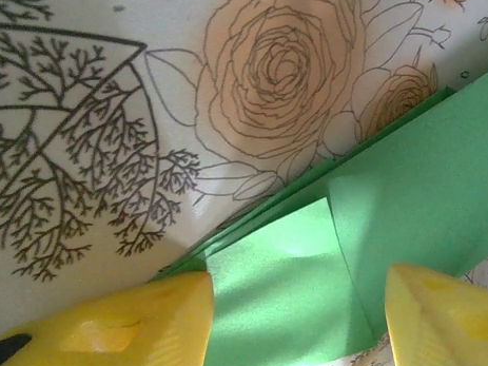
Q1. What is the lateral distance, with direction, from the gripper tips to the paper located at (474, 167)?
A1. 5.8 centimeters to the right.

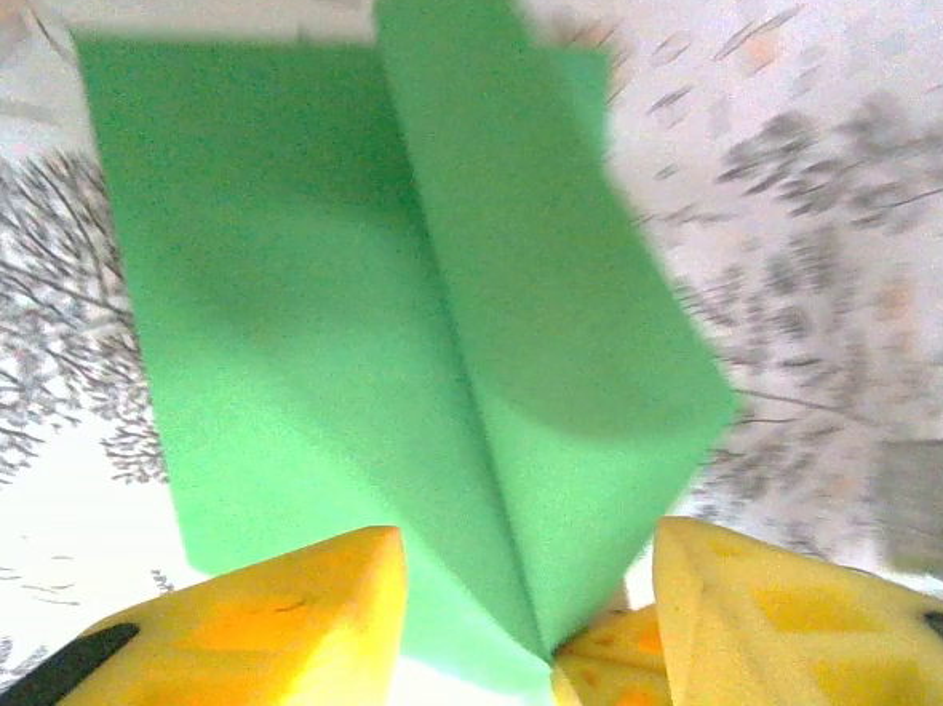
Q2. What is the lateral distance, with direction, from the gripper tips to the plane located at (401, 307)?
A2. 2.6 centimeters to the left.

